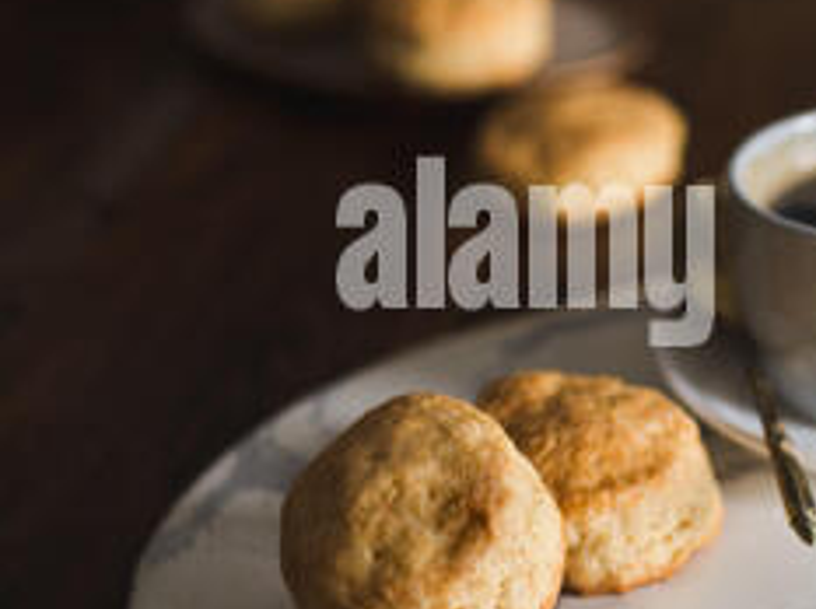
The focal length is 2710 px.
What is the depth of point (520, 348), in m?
0.713
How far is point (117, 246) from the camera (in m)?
0.832
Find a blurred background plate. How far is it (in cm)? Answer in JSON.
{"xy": [351, 68], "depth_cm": 93.7}
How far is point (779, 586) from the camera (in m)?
0.619
